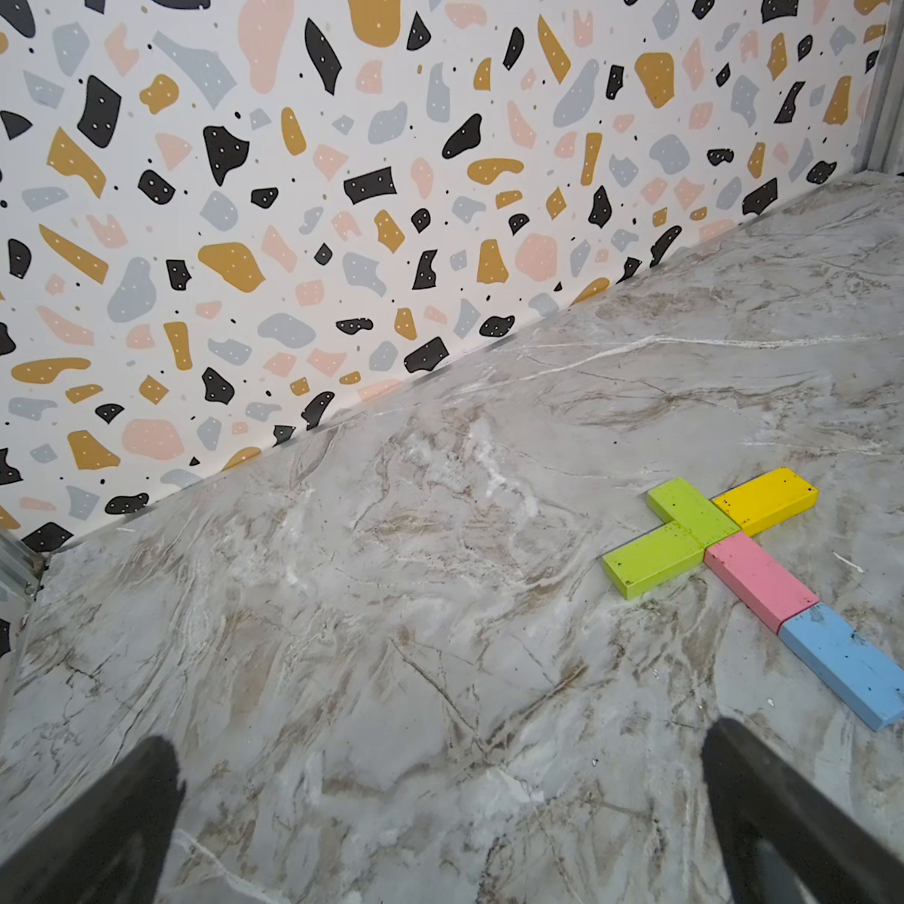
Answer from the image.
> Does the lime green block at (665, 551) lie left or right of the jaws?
right
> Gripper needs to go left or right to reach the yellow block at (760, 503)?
right
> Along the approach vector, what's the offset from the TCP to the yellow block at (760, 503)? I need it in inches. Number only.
9.5
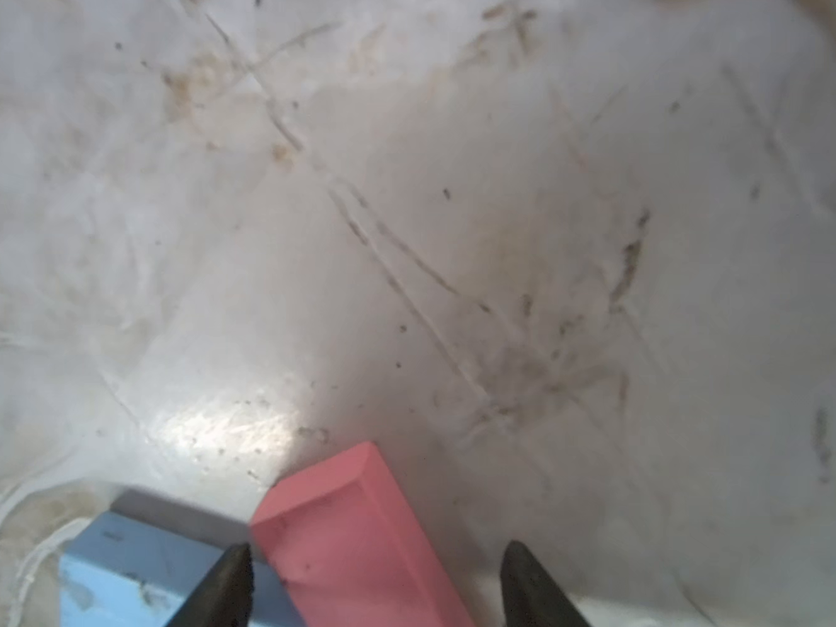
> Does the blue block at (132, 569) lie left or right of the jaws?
left
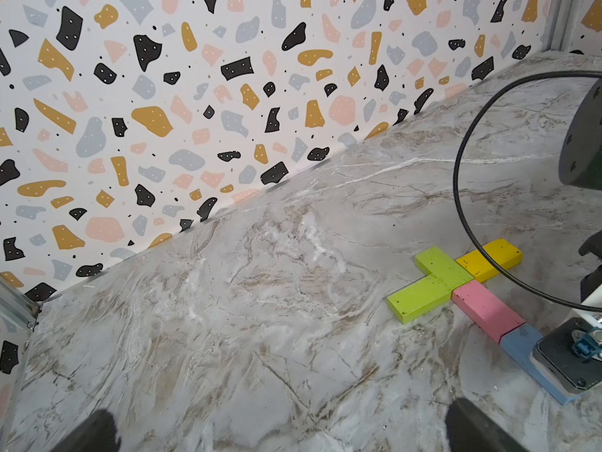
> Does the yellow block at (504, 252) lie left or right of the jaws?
right
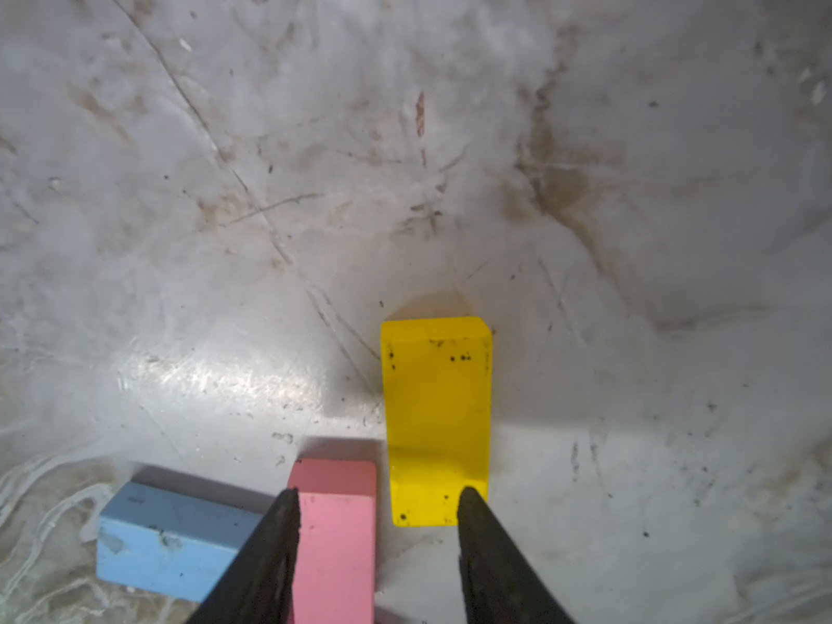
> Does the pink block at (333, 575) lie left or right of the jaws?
left
